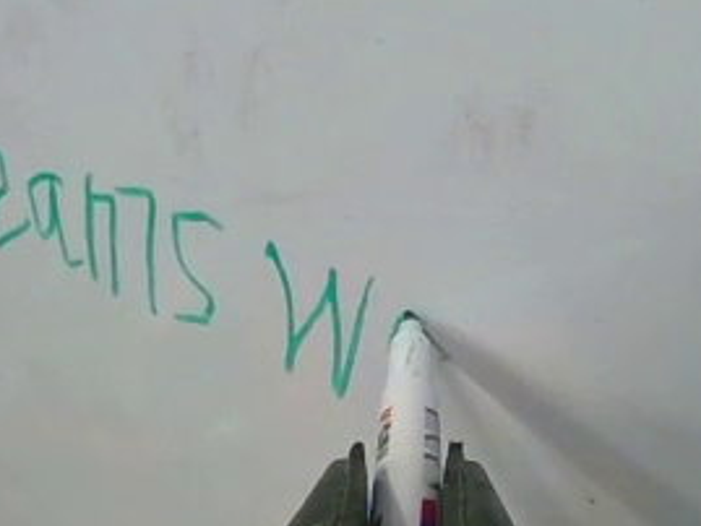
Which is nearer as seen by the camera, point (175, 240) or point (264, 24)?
point (264, 24)

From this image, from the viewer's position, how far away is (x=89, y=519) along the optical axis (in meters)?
0.338

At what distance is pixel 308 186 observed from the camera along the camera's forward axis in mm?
209

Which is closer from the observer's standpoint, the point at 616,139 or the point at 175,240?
the point at 616,139

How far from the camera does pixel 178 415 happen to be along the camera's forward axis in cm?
27.6

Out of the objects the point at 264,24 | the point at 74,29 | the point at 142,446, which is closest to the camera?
the point at 264,24

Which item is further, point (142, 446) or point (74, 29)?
point (142, 446)

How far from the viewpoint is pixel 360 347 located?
8.52 inches

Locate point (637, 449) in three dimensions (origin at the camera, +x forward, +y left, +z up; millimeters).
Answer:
(177, -51, -33)

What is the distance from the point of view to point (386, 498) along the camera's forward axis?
0.441ft

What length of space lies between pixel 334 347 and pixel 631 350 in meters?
0.073

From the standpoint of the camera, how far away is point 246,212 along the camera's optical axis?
225mm

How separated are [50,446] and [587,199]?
0.227 meters

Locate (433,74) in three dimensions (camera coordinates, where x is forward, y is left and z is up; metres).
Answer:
(0.178, -0.015, 0.032)

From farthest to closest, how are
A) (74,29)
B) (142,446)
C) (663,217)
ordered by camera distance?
(142,446) → (74,29) → (663,217)

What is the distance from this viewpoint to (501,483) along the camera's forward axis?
0.204 metres

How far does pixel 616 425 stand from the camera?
0.179 m

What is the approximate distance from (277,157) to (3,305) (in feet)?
0.468

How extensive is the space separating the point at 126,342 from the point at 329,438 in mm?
72

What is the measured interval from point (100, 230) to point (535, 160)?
0.134 metres

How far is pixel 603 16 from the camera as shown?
0.153 metres

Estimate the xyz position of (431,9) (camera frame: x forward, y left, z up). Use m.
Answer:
(0.173, -0.014, 0.042)

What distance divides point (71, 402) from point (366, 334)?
134 millimetres
